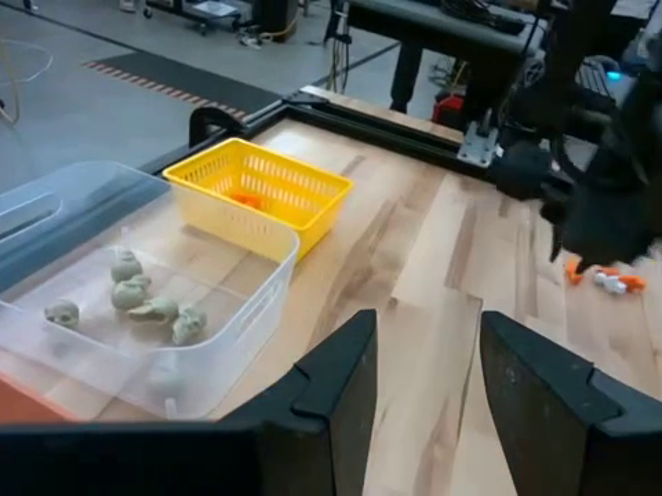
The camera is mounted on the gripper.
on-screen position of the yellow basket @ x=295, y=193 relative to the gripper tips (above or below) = Above.
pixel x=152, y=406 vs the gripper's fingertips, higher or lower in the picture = Lower.
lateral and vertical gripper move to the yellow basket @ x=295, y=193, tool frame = 4.6 in to the left, 2.1 in down.
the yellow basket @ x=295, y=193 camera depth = 19.4 in.
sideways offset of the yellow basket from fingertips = 4.6 in to the left.
